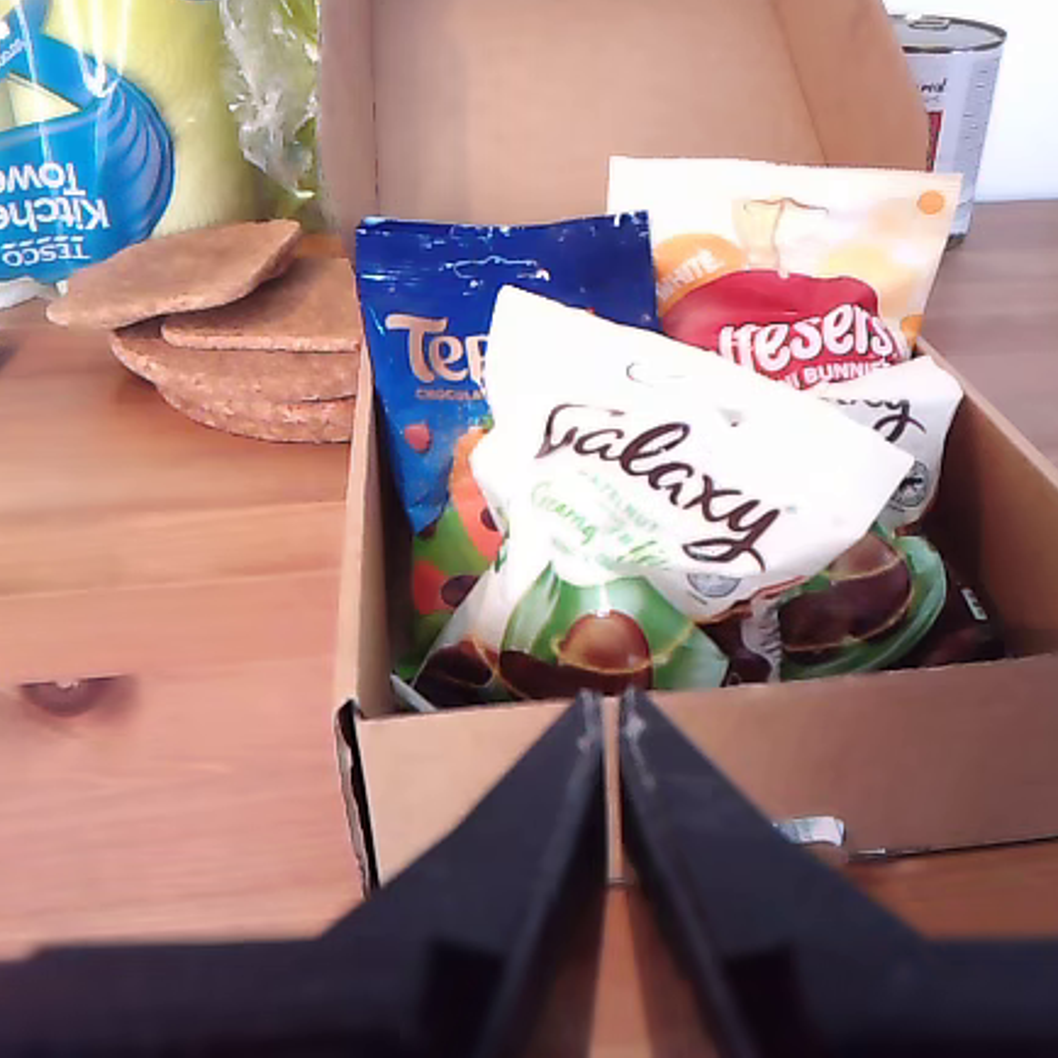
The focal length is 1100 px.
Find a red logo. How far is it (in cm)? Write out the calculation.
Pixel: (788, 291)
Edge pixels: (661, 316), (903, 341)
Size in the image = √((903 − 661)² + (341 − 316)²) = 243 px
Physical size ≈ 8.5 cm
Distance from the camera = focal length × physical size ÷ size in the image = 1100 × 8.5 ÷ 243 = 38.5 cm
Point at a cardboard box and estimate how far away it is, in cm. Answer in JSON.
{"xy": [752, 752], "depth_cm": 24.8}
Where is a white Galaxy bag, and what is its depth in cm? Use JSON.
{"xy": [691, 486], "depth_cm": 26.6}
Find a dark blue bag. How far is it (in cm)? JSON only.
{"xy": [447, 337], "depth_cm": 36.7}
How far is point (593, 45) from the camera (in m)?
0.49
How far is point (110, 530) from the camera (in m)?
0.41
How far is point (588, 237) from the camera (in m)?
0.38
